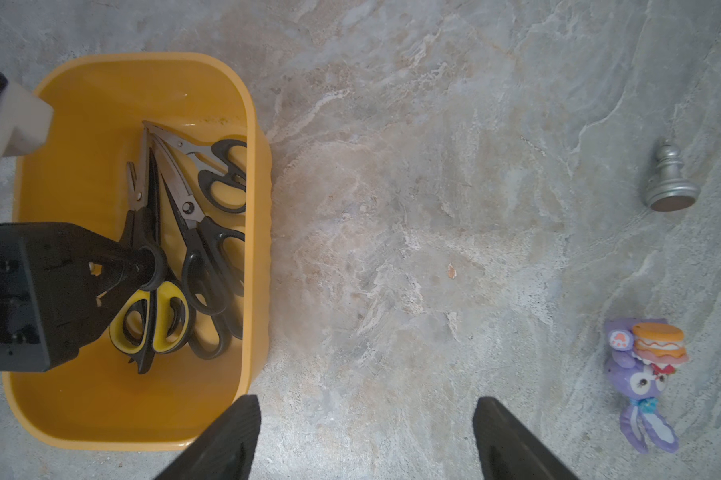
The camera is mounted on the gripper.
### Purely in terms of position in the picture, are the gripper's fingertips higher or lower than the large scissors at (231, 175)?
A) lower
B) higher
A

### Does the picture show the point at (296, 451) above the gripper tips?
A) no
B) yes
A

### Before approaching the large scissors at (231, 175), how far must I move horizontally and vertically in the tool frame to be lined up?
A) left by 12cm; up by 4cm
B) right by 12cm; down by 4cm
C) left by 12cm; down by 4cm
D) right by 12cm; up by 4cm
A

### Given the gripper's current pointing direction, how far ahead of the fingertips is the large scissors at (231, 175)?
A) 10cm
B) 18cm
B

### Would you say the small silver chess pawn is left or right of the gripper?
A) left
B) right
B

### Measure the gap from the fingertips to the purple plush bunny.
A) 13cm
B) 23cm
B

